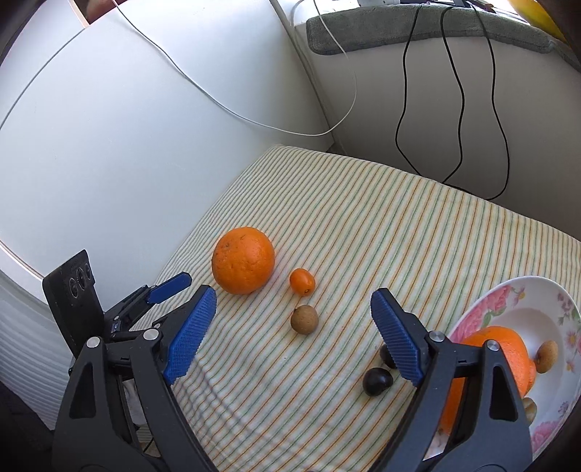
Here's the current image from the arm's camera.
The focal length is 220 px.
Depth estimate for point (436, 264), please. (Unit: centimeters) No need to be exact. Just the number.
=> 17
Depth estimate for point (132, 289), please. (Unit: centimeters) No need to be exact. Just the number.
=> 30
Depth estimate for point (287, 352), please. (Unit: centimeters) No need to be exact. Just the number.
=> 18
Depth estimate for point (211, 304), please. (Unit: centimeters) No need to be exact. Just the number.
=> 10
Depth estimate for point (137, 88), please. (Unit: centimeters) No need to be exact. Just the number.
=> 20
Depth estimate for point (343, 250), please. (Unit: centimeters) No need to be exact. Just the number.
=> 22
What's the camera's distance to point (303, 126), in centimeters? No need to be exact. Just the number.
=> 44
